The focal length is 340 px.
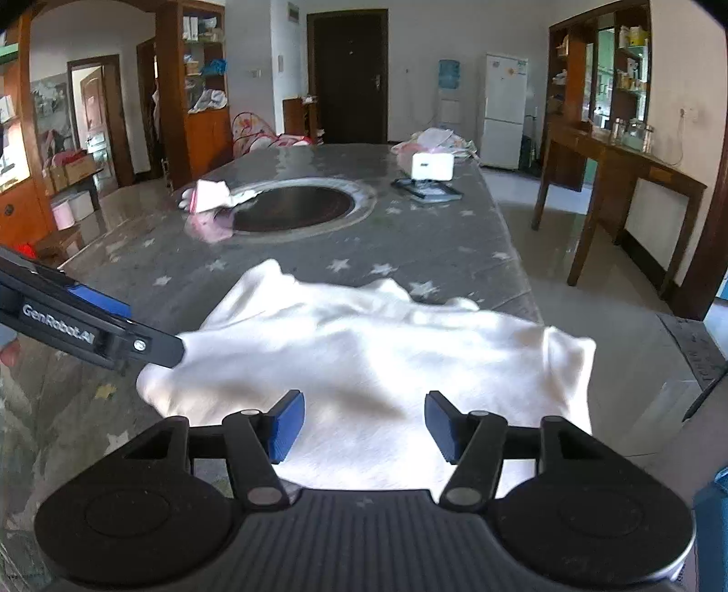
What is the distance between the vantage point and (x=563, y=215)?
7.928 feet

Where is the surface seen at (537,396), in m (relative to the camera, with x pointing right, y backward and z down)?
(0.107, -0.185, 0.050)

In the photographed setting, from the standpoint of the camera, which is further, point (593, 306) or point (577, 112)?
point (577, 112)

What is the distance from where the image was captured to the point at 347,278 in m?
0.335

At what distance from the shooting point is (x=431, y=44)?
3131mm

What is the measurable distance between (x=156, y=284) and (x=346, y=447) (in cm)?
30.5

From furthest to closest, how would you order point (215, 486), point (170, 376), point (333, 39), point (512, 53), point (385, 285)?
point (333, 39), point (512, 53), point (385, 285), point (170, 376), point (215, 486)

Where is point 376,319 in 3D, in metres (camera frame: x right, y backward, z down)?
(0.010, -0.249, 0.003)

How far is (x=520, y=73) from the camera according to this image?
2772 mm

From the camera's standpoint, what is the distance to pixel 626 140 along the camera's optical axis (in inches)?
53.91

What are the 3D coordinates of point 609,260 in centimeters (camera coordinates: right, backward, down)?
(166.0, -182.0, -36.7)

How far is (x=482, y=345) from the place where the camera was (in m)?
0.224

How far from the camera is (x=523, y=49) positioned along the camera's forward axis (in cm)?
286.7

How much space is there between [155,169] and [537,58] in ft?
16.827

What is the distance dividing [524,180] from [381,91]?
7.034 feet

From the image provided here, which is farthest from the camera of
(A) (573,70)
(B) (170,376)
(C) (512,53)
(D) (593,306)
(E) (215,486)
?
(C) (512,53)

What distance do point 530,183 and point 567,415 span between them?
12.407 ft

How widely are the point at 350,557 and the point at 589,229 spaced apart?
5.918 feet

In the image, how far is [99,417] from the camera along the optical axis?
0.624 ft

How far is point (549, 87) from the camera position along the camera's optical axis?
3043 millimetres

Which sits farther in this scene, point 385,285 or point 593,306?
point 593,306

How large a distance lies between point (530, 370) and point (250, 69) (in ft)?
13.508

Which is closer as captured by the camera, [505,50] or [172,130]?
[172,130]
